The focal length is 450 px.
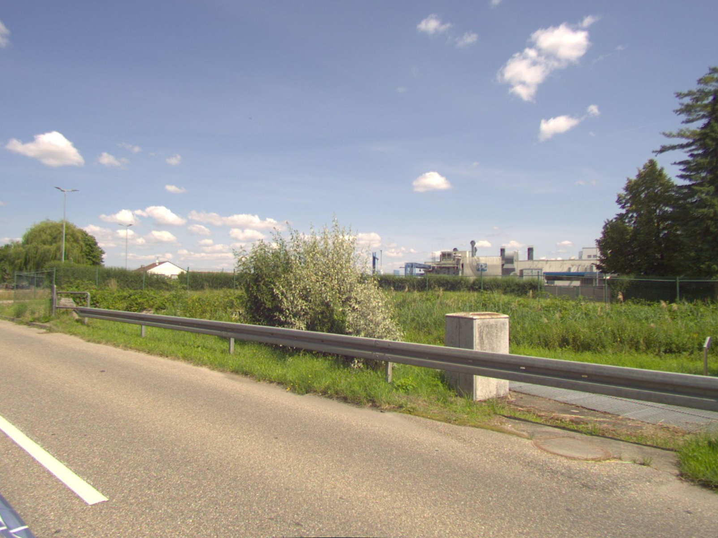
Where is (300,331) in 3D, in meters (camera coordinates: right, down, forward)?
(-1.02, 1.06, 7.71)

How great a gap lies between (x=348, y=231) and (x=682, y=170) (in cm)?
3179

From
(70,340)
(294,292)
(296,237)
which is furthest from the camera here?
(70,340)

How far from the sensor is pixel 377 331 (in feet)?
24.5

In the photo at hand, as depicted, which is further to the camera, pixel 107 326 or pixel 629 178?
pixel 629 178

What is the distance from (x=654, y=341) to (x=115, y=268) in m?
36.1

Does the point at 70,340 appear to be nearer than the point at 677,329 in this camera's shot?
Yes

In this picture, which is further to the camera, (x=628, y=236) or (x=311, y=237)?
(x=628, y=236)

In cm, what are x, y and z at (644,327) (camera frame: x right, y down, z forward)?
(1087, 219, 1769)

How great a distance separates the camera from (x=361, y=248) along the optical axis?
940cm

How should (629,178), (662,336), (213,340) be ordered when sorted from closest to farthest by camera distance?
1. (213,340)
2. (662,336)
3. (629,178)

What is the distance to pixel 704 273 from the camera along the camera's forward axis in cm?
3011

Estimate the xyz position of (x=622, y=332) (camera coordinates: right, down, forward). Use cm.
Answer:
(979, 231, 1723)

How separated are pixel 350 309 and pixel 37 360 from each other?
6.12m

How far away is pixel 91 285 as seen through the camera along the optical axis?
2715 cm

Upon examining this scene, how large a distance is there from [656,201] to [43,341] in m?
43.5

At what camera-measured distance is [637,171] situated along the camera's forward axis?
4074 centimetres

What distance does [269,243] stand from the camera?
33.7 ft

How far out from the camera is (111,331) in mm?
12958

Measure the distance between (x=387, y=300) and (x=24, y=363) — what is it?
6807mm

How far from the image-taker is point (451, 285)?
4072 cm

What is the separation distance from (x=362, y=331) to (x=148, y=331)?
7.77 metres

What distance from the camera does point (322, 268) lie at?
31.0ft
